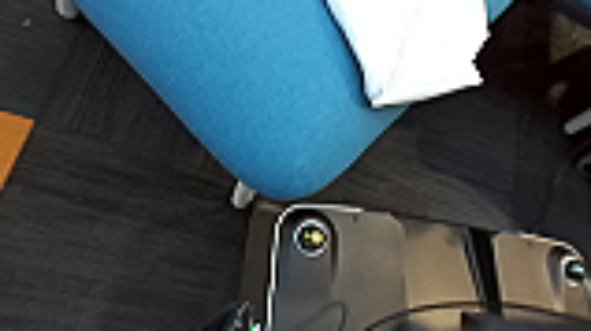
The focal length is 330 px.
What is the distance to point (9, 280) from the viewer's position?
0.62 m

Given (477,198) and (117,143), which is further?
(477,198)

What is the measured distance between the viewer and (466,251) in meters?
0.65

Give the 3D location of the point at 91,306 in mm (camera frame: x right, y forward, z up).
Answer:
(-409, 647, -283)

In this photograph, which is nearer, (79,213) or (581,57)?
(79,213)

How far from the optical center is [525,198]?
3.443 ft

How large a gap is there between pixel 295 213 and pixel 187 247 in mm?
327

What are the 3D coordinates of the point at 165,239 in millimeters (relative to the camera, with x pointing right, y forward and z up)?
(-282, 713, -162)

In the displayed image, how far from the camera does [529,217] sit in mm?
1039

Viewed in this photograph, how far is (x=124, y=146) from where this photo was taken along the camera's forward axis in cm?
73.1

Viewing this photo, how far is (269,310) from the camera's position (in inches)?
18.21

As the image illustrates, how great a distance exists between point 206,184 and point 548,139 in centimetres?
112.4

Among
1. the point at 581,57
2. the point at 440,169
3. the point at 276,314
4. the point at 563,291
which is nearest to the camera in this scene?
the point at 276,314

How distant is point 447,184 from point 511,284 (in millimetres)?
398

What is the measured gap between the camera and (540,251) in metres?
0.65

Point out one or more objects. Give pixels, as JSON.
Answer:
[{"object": "blue sofa", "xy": [250, 94]}]

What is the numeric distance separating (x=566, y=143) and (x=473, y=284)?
0.85 meters

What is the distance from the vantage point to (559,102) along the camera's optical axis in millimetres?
1187
